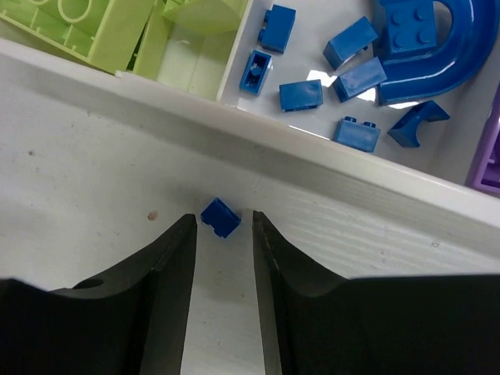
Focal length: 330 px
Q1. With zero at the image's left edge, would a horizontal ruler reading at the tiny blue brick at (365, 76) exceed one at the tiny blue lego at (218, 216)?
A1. Yes.

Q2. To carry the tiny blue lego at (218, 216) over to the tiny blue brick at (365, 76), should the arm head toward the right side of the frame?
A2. Yes.

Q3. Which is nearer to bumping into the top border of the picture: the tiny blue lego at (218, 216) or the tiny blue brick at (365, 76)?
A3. The tiny blue brick.

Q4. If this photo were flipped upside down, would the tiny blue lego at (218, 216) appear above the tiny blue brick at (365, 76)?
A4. Yes.

